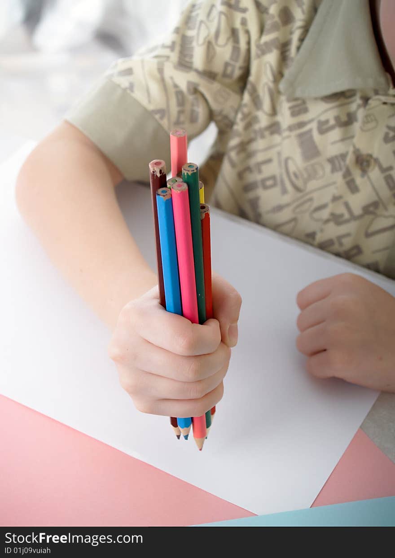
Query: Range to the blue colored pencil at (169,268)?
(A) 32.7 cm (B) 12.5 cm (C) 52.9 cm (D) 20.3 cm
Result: (C) 52.9 cm
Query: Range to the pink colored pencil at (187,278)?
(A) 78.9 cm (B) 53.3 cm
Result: (B) 53.3 cm
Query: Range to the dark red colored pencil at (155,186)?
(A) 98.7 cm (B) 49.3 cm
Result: (B) 49.3 cm
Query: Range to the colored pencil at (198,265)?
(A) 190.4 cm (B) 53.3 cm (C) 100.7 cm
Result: (B) 53.3 cm
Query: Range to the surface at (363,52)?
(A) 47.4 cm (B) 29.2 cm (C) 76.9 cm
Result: (C) 76.9 cm
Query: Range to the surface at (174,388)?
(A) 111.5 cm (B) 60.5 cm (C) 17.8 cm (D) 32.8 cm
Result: (B) 60.5 cm
